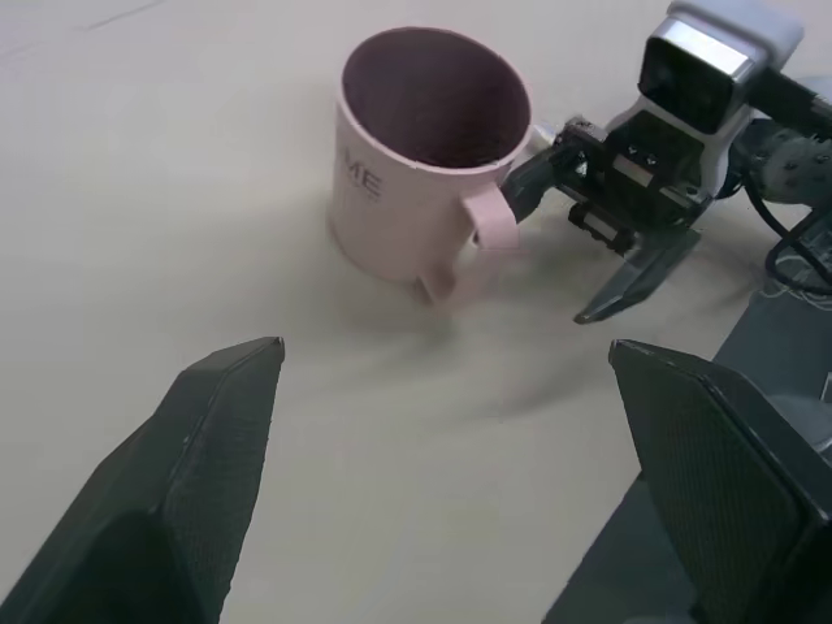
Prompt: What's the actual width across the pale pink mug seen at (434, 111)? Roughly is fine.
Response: 7 centimeters

